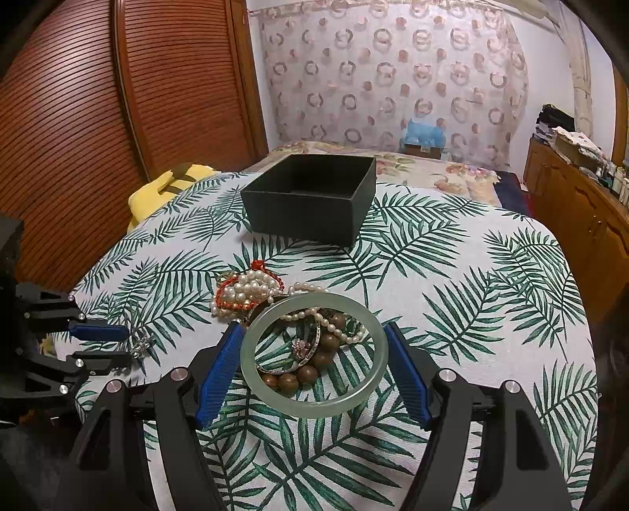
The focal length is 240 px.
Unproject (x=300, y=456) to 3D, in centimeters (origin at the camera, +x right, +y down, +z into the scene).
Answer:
(-0.8, 11.6, 11.3)

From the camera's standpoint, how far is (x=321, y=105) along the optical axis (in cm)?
182.4

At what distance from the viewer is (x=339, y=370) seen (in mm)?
156

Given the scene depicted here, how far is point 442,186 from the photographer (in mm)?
948

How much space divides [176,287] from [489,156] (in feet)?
7.308

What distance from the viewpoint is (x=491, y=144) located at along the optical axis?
4.569 ft

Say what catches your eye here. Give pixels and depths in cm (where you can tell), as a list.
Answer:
- wooden cabinet (578, 220)
- leaf-print cloth (472, 295): 18.3 cm
- slatted wooden door (79, 118)
- pale green jade bangle (252, 366)
- bed (425, 169): 107.8 cm

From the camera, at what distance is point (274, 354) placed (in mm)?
170

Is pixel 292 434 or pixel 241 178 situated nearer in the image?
pixel 292 434

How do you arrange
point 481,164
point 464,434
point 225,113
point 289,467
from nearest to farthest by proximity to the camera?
point 464,434
point 289,467
point 225,113
point 481,164

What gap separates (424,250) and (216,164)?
1.191 meters

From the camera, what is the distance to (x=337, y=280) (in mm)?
217

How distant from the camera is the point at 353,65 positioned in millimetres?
1472

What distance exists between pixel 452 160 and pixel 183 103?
198.4 cm

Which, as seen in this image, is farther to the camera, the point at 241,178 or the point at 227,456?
the point at 241,178

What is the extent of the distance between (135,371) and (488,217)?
17.48 inches

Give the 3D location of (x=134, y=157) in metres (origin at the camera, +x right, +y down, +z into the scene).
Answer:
(-0.717, -0.435, 0.703)

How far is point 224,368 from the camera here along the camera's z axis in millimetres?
85
